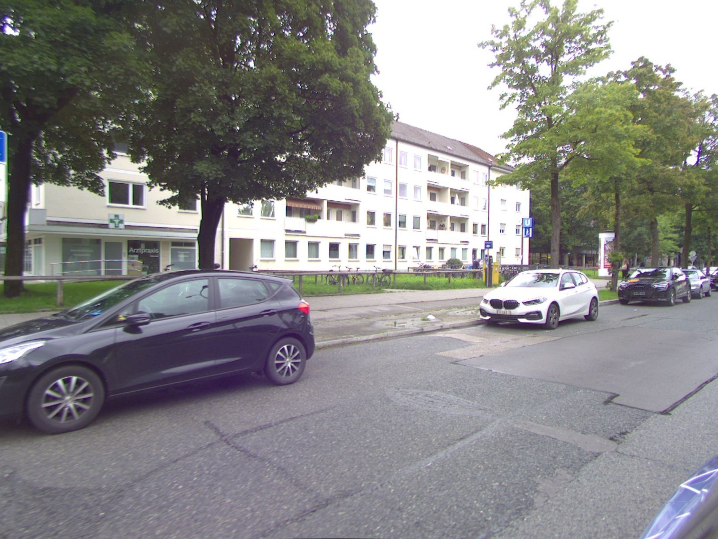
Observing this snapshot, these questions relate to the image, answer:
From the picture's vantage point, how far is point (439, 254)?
1865 inches

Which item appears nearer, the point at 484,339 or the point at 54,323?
the point at 54,323

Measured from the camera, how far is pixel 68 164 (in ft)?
59.2

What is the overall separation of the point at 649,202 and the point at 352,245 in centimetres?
2208

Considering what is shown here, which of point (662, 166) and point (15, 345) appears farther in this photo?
point (662, 166)

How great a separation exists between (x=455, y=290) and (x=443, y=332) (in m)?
10.3

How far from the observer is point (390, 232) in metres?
41.9

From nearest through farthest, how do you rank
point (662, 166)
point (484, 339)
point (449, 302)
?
point (484, 339) → point (449, 302) → point (662, 166)

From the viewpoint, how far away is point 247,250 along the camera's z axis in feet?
106

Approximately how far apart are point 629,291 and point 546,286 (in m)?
9.27

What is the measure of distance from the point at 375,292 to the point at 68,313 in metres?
14.0

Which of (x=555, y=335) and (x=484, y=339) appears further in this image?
(x=555, y=335)

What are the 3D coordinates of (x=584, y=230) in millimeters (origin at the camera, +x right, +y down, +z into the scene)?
(32076, -5370, 65244)

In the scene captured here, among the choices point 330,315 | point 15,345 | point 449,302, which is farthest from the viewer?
point 449,302

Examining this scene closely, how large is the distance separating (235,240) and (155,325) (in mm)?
29833

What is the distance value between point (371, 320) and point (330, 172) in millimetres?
10148

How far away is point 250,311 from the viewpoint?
5358 millimetres

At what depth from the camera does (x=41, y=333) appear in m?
3.94

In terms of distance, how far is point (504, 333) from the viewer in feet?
33.3

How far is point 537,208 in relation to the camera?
2514 inches

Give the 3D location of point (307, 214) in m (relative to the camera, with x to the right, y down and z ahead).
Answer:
(-4.32, -4.48, 37.18)

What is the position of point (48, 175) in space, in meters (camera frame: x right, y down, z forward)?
(-13.21, -3.83, 18.29)

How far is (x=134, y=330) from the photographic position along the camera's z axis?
443cm
